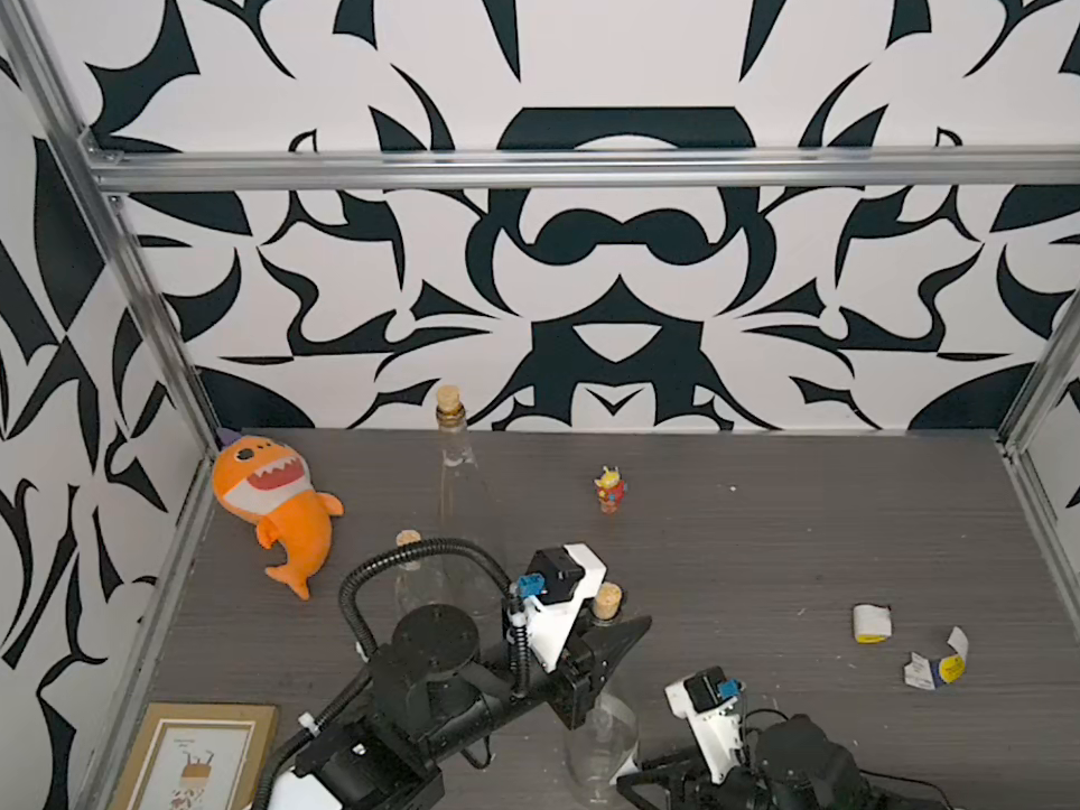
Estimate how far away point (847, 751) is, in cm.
62.7
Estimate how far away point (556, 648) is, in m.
0.614
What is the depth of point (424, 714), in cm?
55.6
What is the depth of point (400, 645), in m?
0.548
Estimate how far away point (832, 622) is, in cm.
103.7
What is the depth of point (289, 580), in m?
1.027
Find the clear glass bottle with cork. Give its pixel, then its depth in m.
(455, 513), 0.906 m
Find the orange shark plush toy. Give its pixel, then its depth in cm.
(292, 518), 106.3 cm
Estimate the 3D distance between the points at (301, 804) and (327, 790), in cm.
1.7
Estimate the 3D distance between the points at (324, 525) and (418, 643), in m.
0.579
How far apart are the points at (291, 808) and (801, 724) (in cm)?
37.4
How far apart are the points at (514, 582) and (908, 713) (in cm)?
59.6
